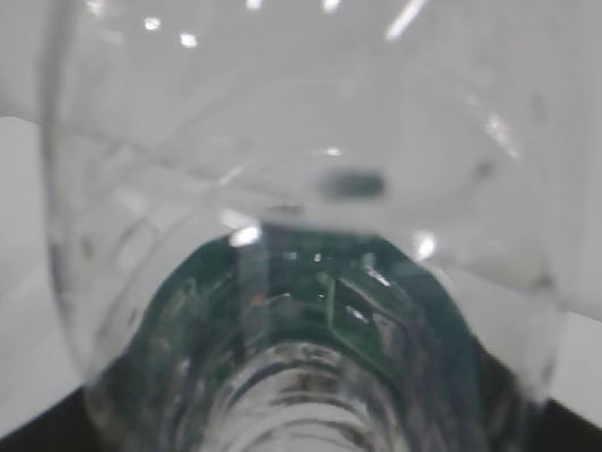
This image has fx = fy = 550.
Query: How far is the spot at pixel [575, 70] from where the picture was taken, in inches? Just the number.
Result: 15.7
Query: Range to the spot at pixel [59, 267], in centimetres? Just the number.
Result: 55.5
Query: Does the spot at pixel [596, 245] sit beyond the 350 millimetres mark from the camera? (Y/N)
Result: Y
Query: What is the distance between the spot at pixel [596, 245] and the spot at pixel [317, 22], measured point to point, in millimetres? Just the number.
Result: 307
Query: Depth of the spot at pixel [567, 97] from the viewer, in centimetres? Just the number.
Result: 41.5
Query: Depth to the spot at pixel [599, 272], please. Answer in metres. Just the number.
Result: 0.496
